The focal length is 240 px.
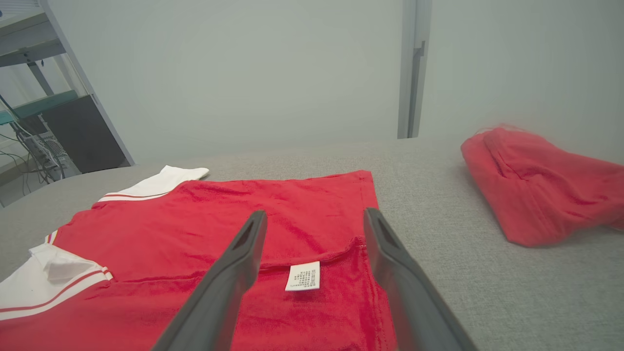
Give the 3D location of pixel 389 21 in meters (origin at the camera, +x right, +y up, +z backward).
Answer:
(0.193, 0.434, -0.589)

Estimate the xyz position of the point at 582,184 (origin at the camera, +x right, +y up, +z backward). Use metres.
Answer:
(0.249, 0.010, -0.210)

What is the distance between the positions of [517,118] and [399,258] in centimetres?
84.6

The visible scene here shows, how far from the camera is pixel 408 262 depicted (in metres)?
0.078

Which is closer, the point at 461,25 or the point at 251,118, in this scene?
the point at 461,25

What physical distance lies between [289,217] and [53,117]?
158.0cm

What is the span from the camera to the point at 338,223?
0.853 ft

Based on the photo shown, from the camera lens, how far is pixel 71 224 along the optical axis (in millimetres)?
324

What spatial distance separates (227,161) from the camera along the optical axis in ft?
1.525

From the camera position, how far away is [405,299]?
2.68 inches

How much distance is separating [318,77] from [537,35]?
54.8 cm

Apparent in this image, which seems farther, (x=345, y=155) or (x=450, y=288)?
(x=345, y=155)

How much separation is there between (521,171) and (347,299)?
0.226 metres

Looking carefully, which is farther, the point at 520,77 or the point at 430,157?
the point at 520,77

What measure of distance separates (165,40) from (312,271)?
2.628 ft

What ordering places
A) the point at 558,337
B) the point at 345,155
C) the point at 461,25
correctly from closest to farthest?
1. the point at 558,337
2. the point at 345,155
3. the point at 461,25

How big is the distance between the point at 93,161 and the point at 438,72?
1.801 m

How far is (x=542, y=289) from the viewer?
179 millimetres

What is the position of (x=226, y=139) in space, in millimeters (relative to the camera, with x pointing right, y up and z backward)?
(-290, 189, -818)

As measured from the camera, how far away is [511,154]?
10.17 inches

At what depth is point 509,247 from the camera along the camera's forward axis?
0.214 m

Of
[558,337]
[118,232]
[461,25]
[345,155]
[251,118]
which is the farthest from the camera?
[251,118]

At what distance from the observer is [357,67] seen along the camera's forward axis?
2.154 ft
